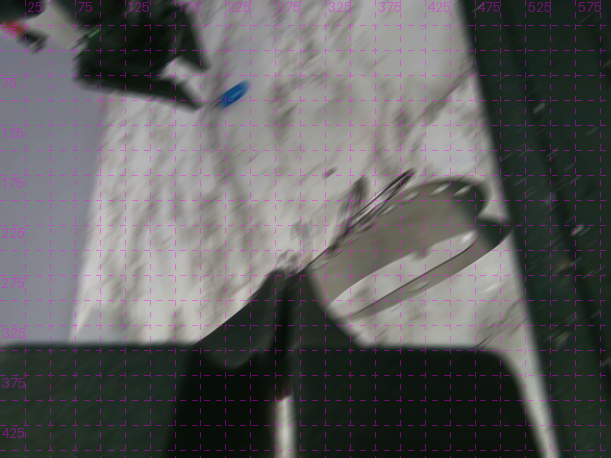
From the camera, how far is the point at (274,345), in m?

0.091

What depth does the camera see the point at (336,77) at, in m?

0.377

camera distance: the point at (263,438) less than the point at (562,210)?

yes

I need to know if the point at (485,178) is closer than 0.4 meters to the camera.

yes

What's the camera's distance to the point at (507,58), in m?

0.277

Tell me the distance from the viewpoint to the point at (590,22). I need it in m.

0.243

